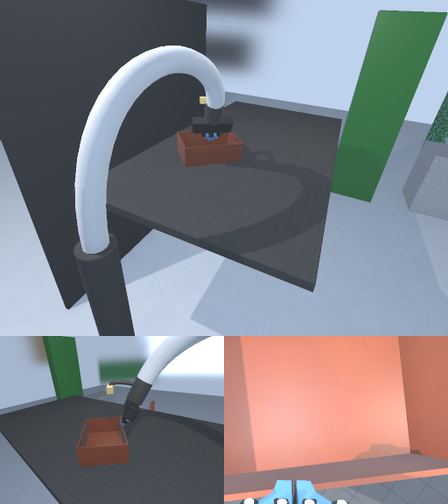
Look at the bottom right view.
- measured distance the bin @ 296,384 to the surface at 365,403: 7.3 cm.
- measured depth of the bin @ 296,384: 22.1 cm.
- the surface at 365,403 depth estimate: 23.8 cm.
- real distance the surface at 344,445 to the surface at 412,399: 7.8 cm.
